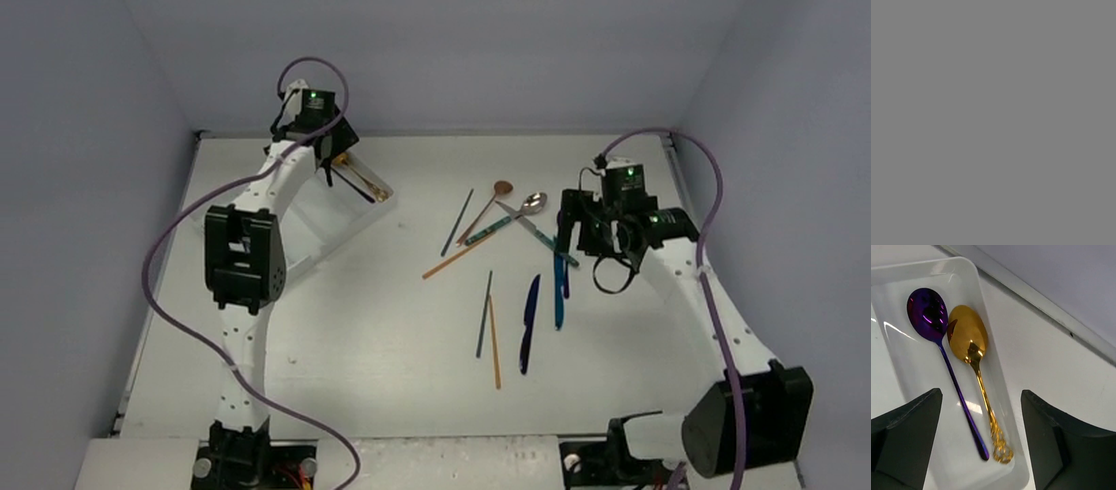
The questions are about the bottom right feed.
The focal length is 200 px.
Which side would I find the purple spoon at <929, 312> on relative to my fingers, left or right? Left
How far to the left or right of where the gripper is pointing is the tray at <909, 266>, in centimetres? 7.3 centimetres to the left
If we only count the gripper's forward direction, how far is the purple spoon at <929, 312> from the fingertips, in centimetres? 8.8 centimetres
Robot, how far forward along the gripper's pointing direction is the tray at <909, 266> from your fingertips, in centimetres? 12.0 centimetres
